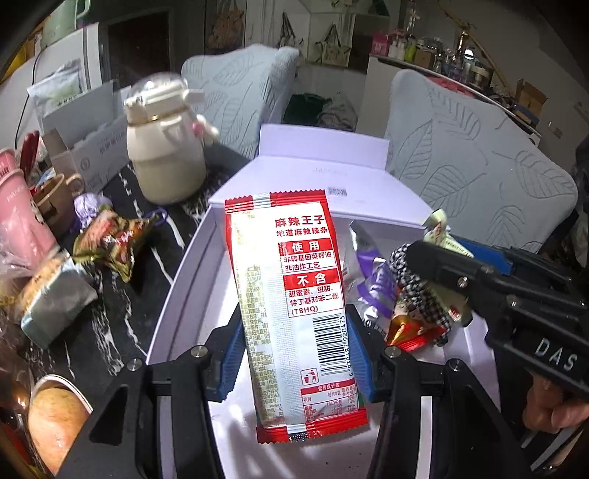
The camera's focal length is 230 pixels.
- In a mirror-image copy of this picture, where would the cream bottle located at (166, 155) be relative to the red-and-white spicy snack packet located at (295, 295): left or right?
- right
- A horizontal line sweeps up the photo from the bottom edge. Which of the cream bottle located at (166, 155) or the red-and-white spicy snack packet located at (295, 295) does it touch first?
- the red-and-white spicy snack packet
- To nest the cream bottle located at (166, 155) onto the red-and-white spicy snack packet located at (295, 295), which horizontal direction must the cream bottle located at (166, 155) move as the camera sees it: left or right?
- right
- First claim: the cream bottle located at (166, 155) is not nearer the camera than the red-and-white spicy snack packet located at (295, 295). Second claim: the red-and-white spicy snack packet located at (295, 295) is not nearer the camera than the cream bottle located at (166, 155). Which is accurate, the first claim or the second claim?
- the first claim
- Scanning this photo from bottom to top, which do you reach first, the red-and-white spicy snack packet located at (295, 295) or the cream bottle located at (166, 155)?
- the red-and-white spicy snack packet
